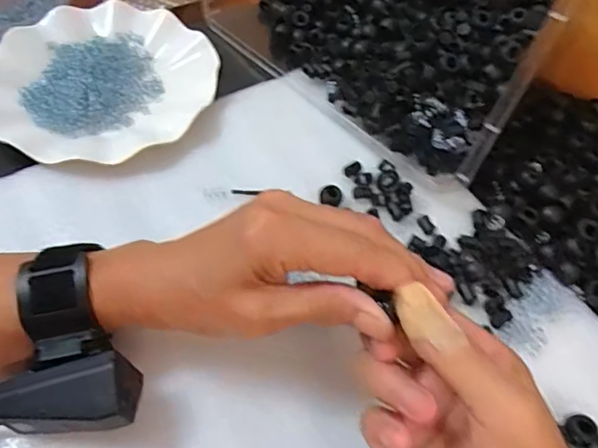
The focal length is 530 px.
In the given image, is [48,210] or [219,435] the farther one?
[48,210]

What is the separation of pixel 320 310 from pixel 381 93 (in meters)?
0.214

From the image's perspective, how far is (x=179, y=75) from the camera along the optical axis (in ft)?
1.450

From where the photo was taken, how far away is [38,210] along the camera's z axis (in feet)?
1.236

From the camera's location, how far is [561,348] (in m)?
0.354

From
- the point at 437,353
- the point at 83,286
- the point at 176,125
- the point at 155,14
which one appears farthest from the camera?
the point at 155,14

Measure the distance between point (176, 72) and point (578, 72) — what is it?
1.149 feet

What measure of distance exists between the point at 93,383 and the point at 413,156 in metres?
0.272

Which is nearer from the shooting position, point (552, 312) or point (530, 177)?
point (552, 312)

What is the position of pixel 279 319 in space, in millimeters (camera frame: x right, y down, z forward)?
(-10, 44, 257)

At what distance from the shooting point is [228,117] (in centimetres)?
42.7

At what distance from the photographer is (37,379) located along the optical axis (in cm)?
26.6

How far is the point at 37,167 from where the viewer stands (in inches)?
14.40

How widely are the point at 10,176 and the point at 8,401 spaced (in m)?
0.166

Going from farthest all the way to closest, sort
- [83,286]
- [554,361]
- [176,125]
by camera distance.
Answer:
[176,125]
[554,361]
[83,286]

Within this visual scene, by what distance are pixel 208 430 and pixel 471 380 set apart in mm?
141

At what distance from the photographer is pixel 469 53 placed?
400 mm

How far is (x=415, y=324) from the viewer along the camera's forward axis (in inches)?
9.48

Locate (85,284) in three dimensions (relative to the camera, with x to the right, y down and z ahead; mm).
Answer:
(-110, 31, 270)

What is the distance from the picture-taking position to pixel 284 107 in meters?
0.438

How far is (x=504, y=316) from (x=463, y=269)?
37 mm

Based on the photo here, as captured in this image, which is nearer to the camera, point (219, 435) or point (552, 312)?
point (219, 435)

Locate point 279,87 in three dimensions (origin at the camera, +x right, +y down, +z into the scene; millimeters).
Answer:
(-17, -119, 452)
